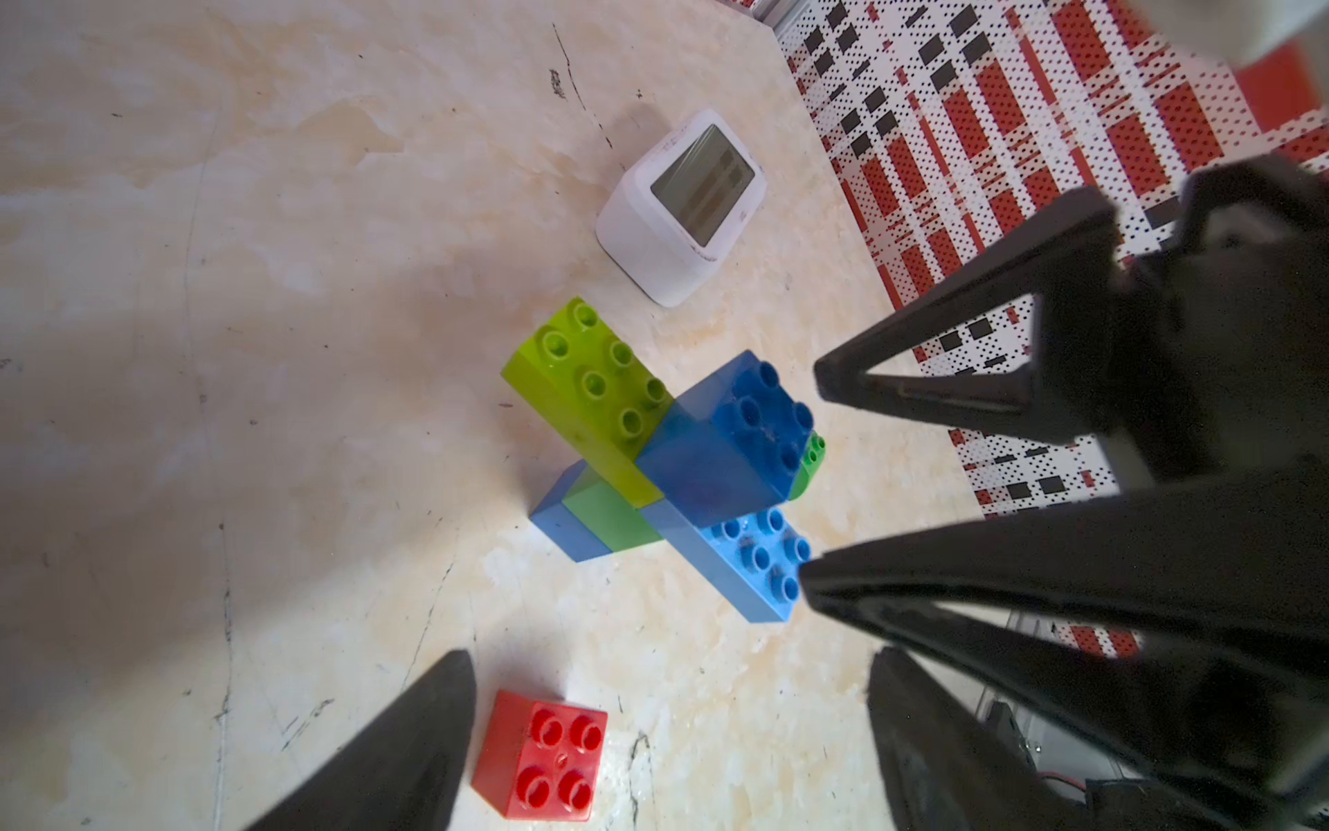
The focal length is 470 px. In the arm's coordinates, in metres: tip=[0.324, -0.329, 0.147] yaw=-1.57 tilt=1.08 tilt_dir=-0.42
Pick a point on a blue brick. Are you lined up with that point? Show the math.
Blue brick: pixel (722, 454)
Spot straight below the gripper: (477, 670)
Error right in the image ≈ 0.017 m
Error up in the image ≈ 0.048 m
Image right, in the arm's axes = (cos(yaw), sin(yaw)) = (cos(-1.57), sin(-1.57)) = (0.001, -1.000)
Image up, in the arm's axes = (-sin(yaw), cos(yaw)) = (1.000, 0.001)
Move = error right × image right + error up × image up = 0.017 × (0.001, -1.000) + 0.048 × (1.000, 0.001) = (0.048, -0.017) m
Target = tip + move = (0.324, -0.329) + (0.048, -0.017) = (0.372, -0.346) m
Length of the move = √(0.048² + (-0.017)²) = 0.051 m
Lined up (within 0.02 m)? 0.051 ≥ 0.02, so no
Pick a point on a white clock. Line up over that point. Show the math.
White clock: pixel (685, 200)
Spot straight below the gripper: (477, 670)
Error right in the image ≈ 0.065 m
Error up in the image ≈ 0.241 m
Image right, in the arm's axes = (cos(yaw), sin(yaw)) = (cos(-1.57), sin(-1.57)) = (0.001, -1.000)
Image up, in the arm's axes = (-sin(yaw), cos(yaw)) = (1.000, 0.001)
Move = error right × image right + error up × image up = 0.065 × (0.001, -1.000) + 0.241 × (1.000, 0.001) = (0.241, -0.065) m
Target = tip + move = (0.324, -0.329) + (0.241, -0.065) = (0.565, -0.394) m
Length of the move = √(0.241² + (-0.065)²) = 0.250 m
Lined up before the move (within 0.02 m)? 0.250 ≥ 0.02, so no
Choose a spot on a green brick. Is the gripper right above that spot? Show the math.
Green brick: pixel (574, 370)
Spot straight below the gripper: (477, 670)
Error right in the image ≈ -0.014 m (measured parallel to the ground, though from here the point appears right of the landing spot)
Error up in the image ≈ 0.078 m
Image right, in the arm's axes = (cos(yaw), sin(yaw)) = (cos(-1.57), sin(-1.57)) = (0.001, -1.000)
Image up, in the arm's axes = (-sin(yaw), cos(yaw)) = (1.000, 0.001)
Move = error right × image right + error up × image up = -0.014 × (0.001, -1.000) + 0.078 × (1.000, 0.001) = (0.078, 0.014) m
Target = tip + move = (0.324, -0.329) + (0.078, 0.014) = (0.402, -0.315) m
Length of the move = √(0.078² + 0.014²) = 0.079 m
Lined up (within 0.02 m)? 0.079 ≥ 0.02, so no
